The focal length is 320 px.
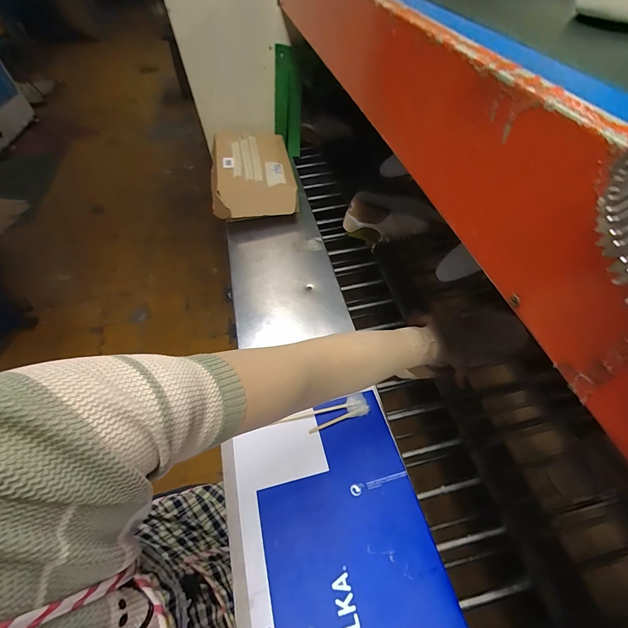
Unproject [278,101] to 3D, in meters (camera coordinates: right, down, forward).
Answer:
(-0.116, -0.686, 1.020)

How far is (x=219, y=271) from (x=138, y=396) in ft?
5.887

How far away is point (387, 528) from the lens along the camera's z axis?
16.93 inches

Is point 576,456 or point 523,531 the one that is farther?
point 523,531

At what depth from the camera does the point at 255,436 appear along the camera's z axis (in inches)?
19.76

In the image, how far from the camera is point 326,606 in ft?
1.259

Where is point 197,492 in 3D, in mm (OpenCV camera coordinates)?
(-187, 287, 509)

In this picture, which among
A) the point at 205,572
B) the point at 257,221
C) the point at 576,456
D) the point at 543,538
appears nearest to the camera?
the point at 205,572

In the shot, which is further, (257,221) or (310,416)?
(257,221)

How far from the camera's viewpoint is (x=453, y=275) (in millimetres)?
756

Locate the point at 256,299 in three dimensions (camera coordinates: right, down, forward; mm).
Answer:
(-128, -31, 697)

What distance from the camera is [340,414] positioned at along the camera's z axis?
531mm

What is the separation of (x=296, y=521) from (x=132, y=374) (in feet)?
1.163

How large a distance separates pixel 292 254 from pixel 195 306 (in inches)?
53.01

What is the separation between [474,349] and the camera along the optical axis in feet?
1.832

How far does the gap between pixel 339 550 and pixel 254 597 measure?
0.383ft

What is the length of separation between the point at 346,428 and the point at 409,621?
0.236 m

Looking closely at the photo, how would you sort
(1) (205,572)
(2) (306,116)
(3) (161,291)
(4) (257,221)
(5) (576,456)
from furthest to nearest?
(3) (161,291) → (2) (306,116) → (4) (257,221) → (5) (576,456) → (1) (205,572)

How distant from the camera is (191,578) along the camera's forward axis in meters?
0.381

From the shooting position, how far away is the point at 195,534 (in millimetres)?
449

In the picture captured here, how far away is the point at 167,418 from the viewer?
20.2 cm

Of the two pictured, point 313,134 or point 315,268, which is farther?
point 313,134

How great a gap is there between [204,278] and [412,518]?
1751 millimetres
